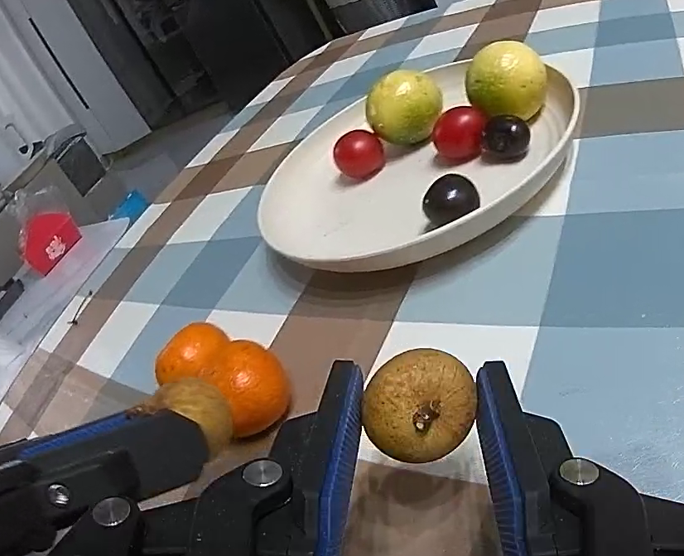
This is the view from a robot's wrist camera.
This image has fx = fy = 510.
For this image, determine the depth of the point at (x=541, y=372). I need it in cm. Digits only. 16.6
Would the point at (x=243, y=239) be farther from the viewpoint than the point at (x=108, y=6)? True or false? False
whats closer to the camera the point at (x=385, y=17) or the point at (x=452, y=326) point at (x=452, y=326)
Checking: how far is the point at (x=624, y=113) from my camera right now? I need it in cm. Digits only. 24.6
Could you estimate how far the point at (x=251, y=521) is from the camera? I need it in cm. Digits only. 7.2
